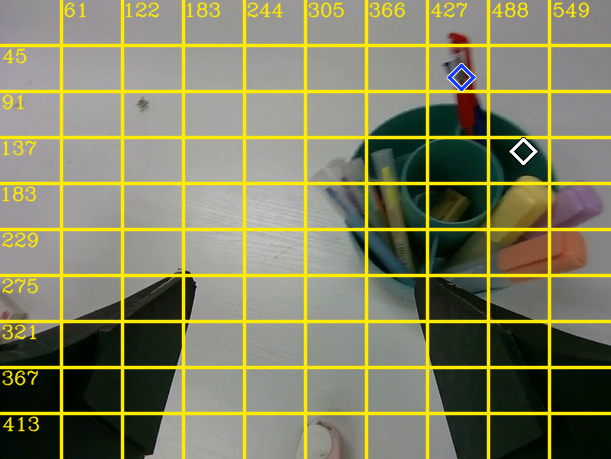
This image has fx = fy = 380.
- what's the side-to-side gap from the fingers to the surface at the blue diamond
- 106 mm to the right
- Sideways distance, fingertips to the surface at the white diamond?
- 164 mm to the right
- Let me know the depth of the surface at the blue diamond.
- 250 mm
